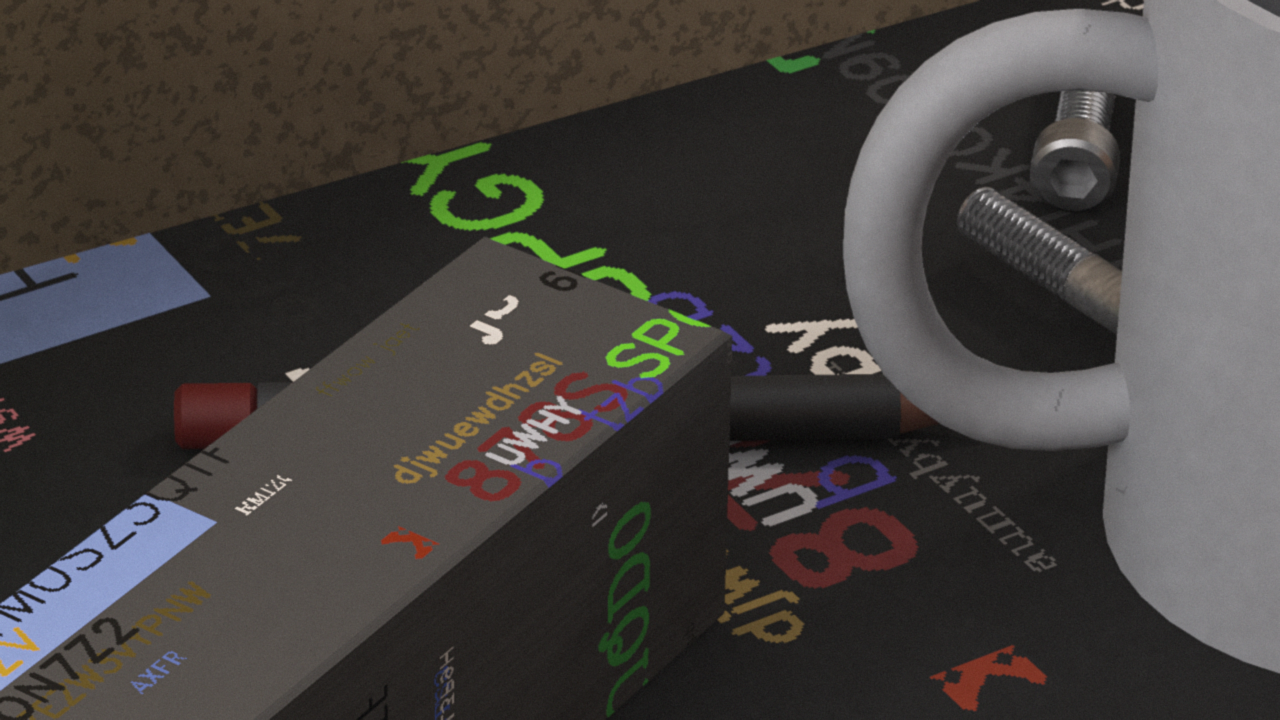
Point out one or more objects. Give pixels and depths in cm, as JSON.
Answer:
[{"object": "bolt", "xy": [1077, 153], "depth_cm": 72.3}]

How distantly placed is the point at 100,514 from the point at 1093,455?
0.13m

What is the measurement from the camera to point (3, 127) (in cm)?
70.1

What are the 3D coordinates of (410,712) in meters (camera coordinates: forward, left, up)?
(0.589, 0.027, -0.041)

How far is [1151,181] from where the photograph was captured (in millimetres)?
627

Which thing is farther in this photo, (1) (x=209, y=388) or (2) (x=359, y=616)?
(1) (x=209, y=388)

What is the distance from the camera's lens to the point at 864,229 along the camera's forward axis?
2.060ft

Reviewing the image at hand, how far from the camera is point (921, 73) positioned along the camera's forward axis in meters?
0.62

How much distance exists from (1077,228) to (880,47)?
0.183 ft

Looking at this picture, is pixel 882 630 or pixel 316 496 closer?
pixel 316 496

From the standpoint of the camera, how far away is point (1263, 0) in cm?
65.4

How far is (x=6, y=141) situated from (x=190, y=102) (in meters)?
0.03

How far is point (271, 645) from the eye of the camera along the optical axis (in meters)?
0.57

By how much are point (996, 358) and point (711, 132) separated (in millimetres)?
69

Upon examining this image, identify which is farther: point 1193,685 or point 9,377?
point 9,377

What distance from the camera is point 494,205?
2.394 ft

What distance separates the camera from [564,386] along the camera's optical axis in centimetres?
61.5

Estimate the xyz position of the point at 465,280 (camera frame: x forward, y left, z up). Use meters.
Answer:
(0.634, 0.022, 0.010)
